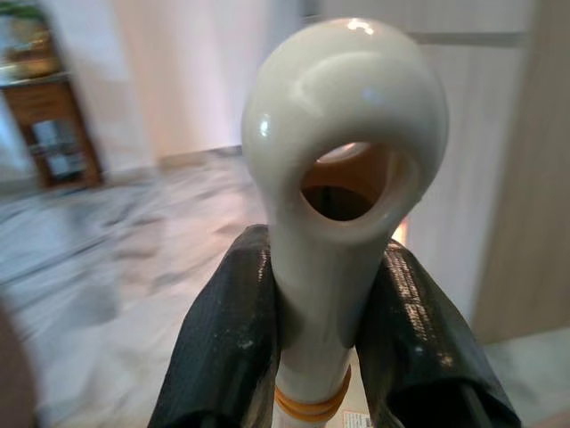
Query: In this photo, does the broom handle at 343,169 lie less than 3 centimeters from the point the shot was taken from? Answer yes or no.
Result: No
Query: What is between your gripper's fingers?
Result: A pale, glossy handle with a rounded end and a hole through it is between the fingers.
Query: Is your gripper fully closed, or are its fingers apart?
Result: Its fingers are apart, with a pale handle between them.
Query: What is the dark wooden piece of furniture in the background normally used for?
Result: Holding or displaying things
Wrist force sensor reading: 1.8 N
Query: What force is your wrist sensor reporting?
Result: 1.8 N
